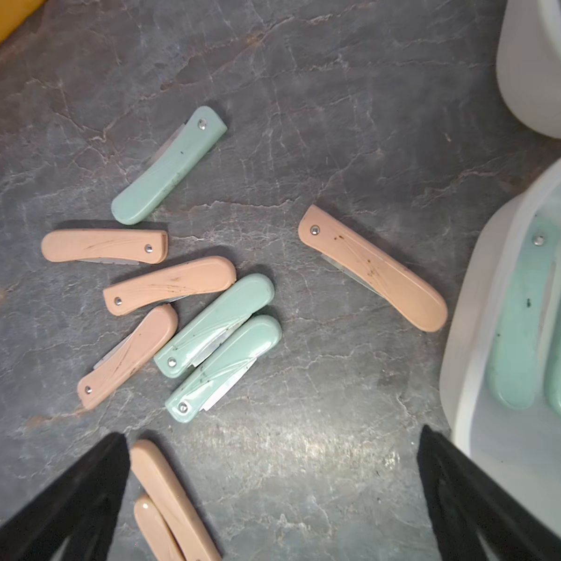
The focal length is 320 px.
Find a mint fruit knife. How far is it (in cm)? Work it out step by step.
Pixel: (197, 135)
Edge pixels: (117, 220), (217, 114)
Apparent span = √((217 - 117)² + (220 - 114)²) = 146 px
True span ≈ 9.7 cm
Distance = focal length · true span / apparent span = 320 · 9.7 / 146 = 21.3 cm
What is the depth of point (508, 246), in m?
0.123
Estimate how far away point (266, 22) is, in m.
0.202
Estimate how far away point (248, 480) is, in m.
0.219
